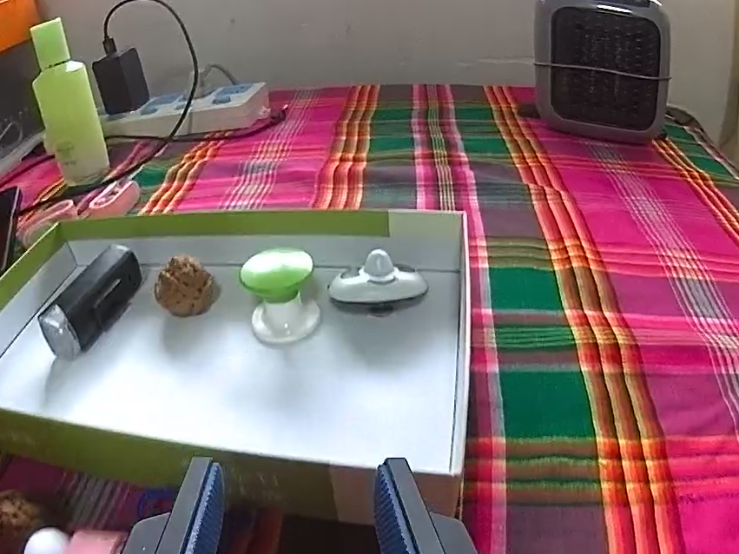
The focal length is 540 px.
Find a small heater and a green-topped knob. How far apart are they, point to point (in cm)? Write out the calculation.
Small heater: at (598, 37), depth ≈ 32.1 cm
Green-topped knob: at (275, 273), depth ≈ 23.2 cm
Gap across the image ≈ 32.5 cm
Depth gap = 32.1 - 23.2 = 8.9 cm
Total distance = √(gap across the image² + depth gap²) = √(32.5² + 8.9²) = 33.7 cm
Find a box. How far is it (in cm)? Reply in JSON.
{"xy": [299, 422], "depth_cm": 20.8}
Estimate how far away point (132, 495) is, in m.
0.195
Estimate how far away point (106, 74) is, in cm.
49.1
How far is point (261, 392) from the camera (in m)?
0.224
